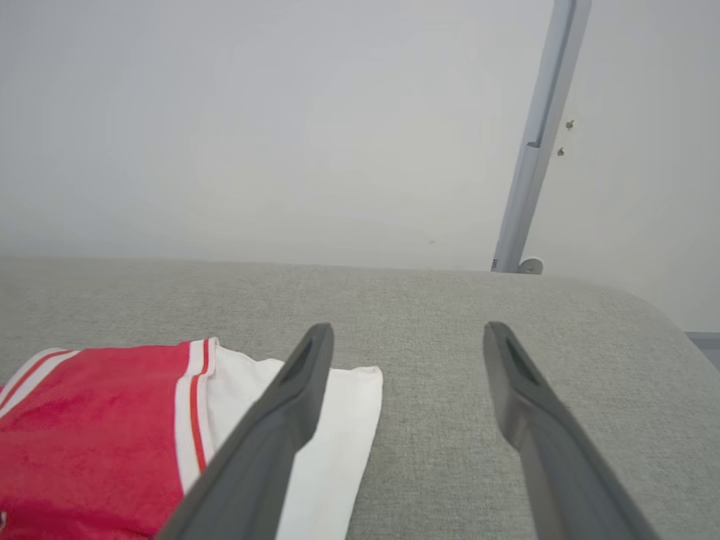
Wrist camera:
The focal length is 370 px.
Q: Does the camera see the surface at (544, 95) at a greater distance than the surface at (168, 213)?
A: no
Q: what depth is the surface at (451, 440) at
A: Maybe 228mm.
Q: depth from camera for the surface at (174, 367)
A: Roughly 252mm from the viewpoint.
